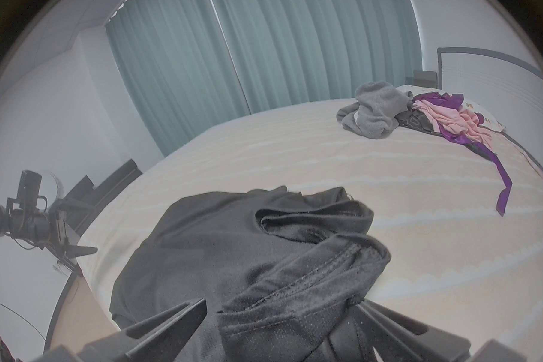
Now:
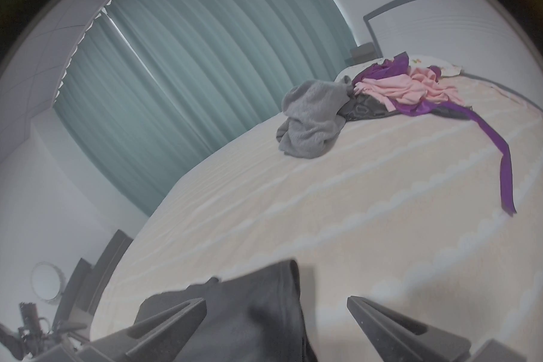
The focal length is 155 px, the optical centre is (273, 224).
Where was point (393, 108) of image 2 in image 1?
[438, 130]
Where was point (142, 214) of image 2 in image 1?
[158, 151]
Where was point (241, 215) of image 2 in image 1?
[307, 155]
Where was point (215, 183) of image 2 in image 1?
[267, 133]
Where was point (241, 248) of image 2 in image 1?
[310, 174]
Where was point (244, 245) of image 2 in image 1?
[314, 172]
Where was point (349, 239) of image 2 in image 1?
[401, 186]
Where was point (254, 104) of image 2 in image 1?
[308, 83]
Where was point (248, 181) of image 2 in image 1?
[309, 137]
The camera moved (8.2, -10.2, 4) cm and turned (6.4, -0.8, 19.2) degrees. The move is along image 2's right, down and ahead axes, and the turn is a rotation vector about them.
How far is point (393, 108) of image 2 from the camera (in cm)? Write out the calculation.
Match in image 1: (438, 130)
Lens distortion: too large to triangulate
Depth ≈ 23.7 cm
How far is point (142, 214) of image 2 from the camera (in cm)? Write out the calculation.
Match in image 1: (158, 151)
Lens distortion: too large to triangulate
Depth ≈ 198.5 cm
